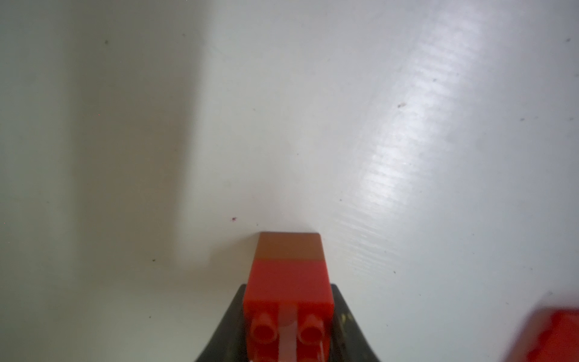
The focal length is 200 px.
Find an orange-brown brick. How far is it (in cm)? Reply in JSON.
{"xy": [290, 246], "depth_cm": 9.1}
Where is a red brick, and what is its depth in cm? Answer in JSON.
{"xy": [288, 282], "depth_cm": 7.3}
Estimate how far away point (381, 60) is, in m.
0.075
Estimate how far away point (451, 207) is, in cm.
9.4
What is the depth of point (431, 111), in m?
0.080
